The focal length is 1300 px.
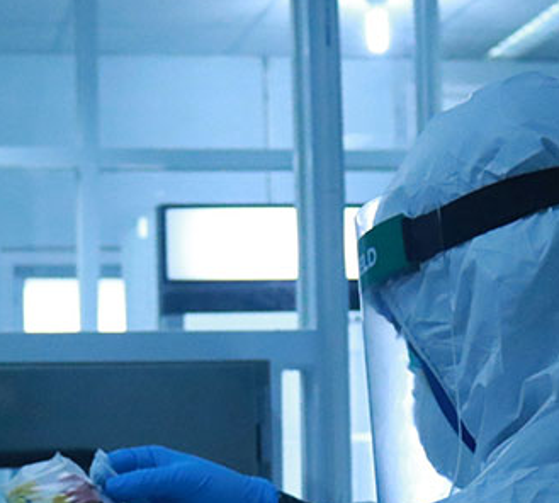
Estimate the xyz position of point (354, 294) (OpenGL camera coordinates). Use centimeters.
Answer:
(11, -7, -200)

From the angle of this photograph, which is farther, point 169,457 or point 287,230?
point 287,230

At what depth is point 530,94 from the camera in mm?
1078

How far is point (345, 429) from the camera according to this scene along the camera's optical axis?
1844 mm

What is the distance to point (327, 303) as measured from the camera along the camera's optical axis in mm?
1865

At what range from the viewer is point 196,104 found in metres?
5.36

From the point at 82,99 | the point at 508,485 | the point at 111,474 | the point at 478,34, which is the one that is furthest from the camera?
the point at 478,34

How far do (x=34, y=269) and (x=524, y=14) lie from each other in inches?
85.2

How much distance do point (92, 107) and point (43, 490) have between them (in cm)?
140

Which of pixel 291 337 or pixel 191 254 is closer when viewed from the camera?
pixel 291 337

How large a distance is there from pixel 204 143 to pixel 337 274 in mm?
3604

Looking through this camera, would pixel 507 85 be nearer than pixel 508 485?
No

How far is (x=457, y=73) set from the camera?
5.22 m

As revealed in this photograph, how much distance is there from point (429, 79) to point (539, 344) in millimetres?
1664

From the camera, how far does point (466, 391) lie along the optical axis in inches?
40.5

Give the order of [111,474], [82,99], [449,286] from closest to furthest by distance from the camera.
[449,286] < [111,474] < [82,99]

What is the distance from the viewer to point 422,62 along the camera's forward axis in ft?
8.48

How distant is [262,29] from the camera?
396 cm

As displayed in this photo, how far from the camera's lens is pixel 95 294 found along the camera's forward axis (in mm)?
2774

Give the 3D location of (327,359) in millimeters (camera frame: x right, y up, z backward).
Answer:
(67, -153, -1851)

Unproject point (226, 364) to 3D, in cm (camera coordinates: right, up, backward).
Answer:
(-7, -16, -184)

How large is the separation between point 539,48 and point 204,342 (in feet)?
10.5

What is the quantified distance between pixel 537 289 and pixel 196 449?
933 mm
